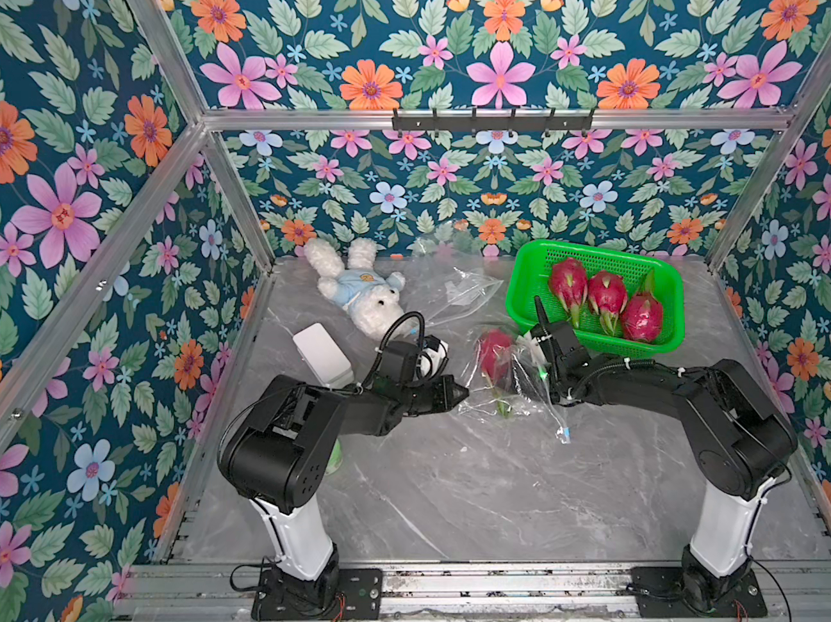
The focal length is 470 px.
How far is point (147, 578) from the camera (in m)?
0.779
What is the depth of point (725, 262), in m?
1.228
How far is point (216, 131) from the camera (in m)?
0.963
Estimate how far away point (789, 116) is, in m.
0.927
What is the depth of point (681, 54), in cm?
86.0
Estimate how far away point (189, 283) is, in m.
0.954
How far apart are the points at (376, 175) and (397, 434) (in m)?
0.572
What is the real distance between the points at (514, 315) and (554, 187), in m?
0.329
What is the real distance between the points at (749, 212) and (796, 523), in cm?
67.3
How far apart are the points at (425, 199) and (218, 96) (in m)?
0.464
